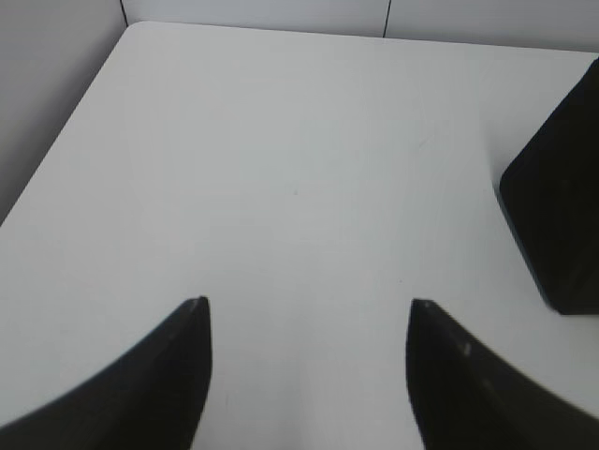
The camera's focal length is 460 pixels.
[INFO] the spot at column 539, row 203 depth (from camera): 408 millimetres.
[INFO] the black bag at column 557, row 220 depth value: 384 millimetres.
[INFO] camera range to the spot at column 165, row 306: 381 millimetres.
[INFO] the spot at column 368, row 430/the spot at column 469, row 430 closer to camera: The spot at column 469, row 430.
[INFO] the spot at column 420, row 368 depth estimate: 109 millimetres.
